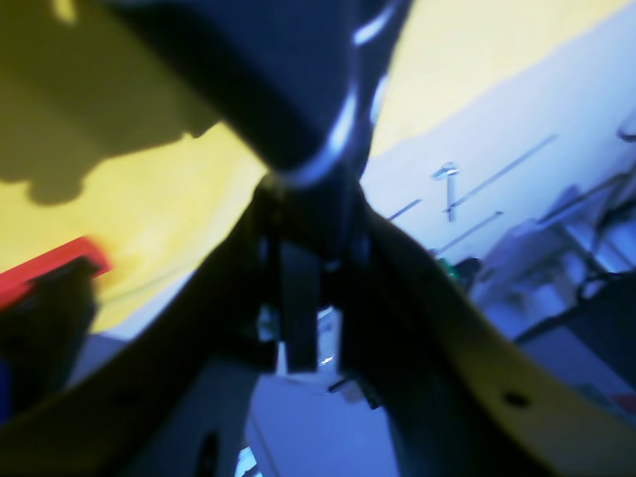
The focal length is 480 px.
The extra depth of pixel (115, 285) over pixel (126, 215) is 4.5 centimeters.
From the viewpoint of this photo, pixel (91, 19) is 13.7 centimeters away.
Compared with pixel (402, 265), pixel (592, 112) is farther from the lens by 34.1 centimeters.
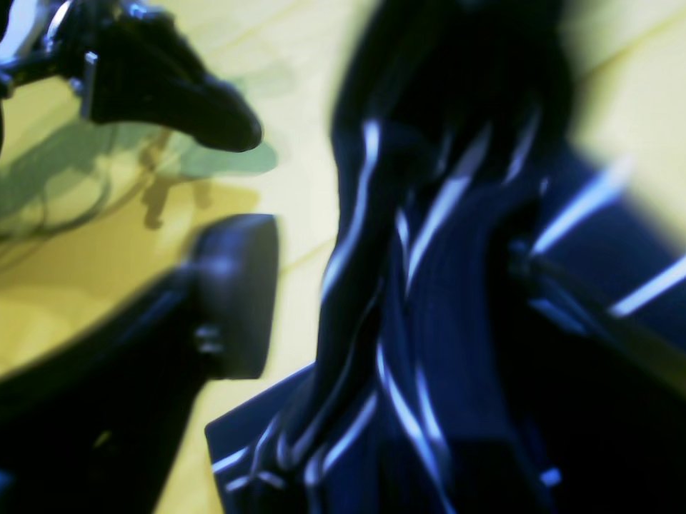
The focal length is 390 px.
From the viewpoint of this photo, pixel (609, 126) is 22.7 centimeters away.
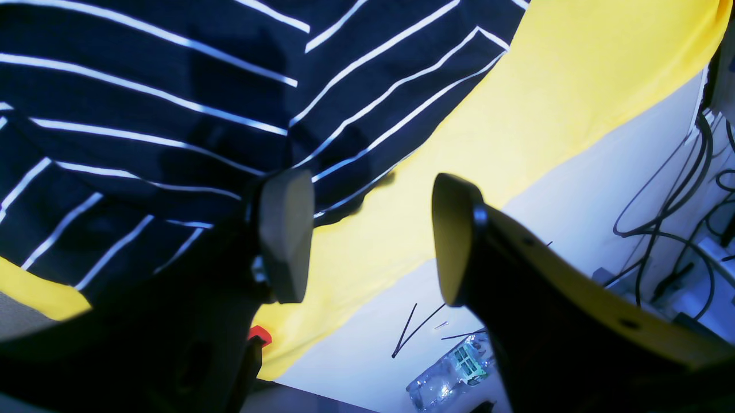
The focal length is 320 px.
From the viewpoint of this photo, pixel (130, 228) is 19.3 centimeters away.
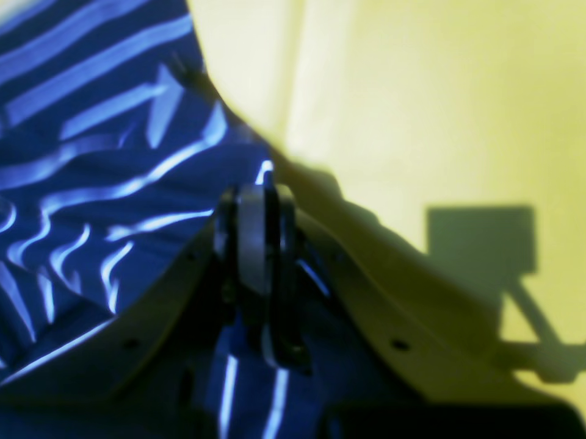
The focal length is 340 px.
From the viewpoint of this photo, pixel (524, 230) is 17.3 centimeters away.
